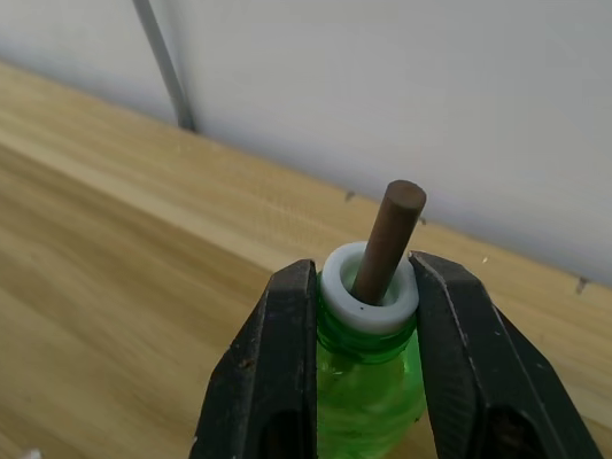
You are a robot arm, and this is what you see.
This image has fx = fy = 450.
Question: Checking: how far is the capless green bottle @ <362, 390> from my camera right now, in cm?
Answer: It's about 9.7 centimetres away.

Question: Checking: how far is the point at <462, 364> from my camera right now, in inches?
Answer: I'd estimate 2.5 inches.

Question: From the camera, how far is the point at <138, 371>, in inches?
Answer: Approximately 5.6 inches.

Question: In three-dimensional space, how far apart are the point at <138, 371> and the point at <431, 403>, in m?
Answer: I'd say 0.102 metres.

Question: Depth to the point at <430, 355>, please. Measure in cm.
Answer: 7.7 centimetres.

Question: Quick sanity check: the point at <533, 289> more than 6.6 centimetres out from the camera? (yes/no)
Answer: yes

